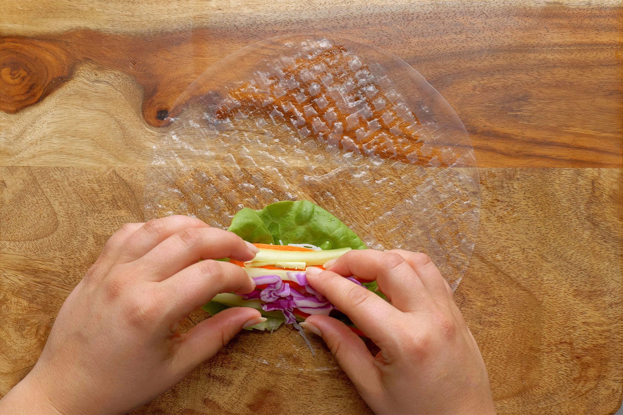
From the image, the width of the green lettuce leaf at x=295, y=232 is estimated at 7.5 cm.
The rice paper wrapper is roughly 21.8 cm across.
